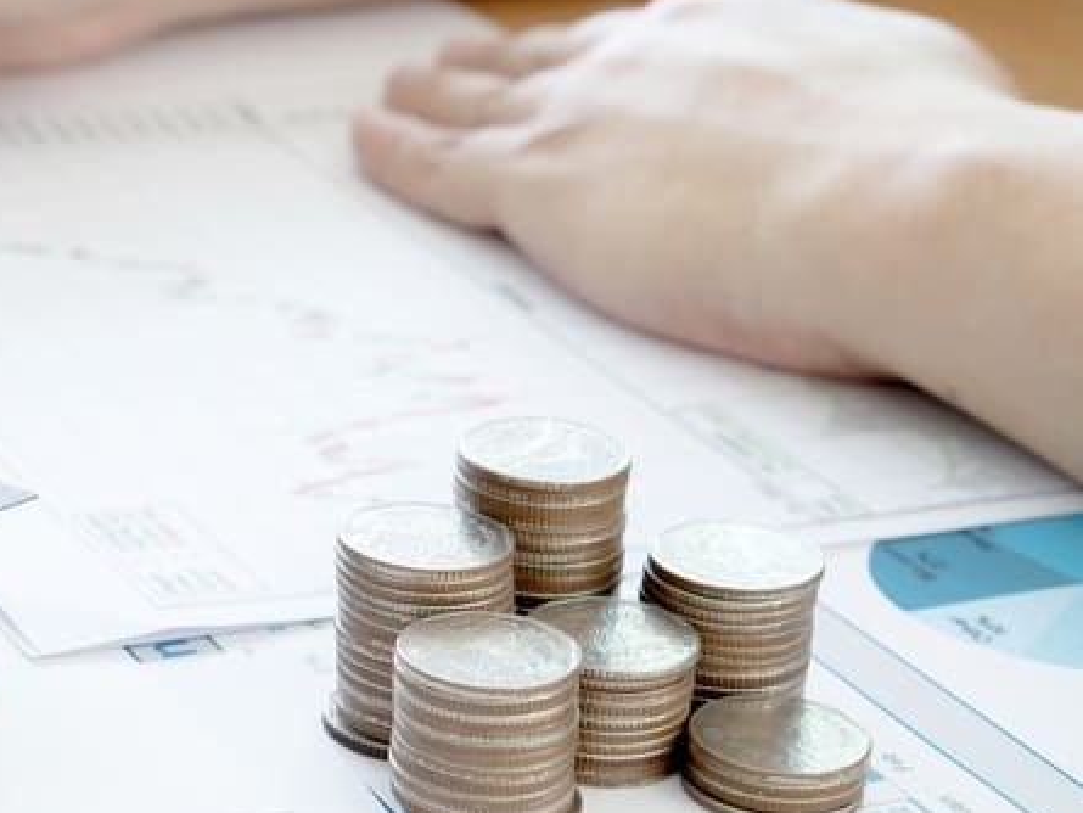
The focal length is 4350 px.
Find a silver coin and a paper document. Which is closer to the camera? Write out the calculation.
Silver coin: pixel (487, 653), depth ≈ 65.1 cm
Paper document: pixel (222, 322), depth ≈ 85.7 cm
Depths: 65.1 < 85.7
Closer: silver coin
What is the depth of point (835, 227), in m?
0.834
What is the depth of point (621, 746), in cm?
66.7
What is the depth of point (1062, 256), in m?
0.793
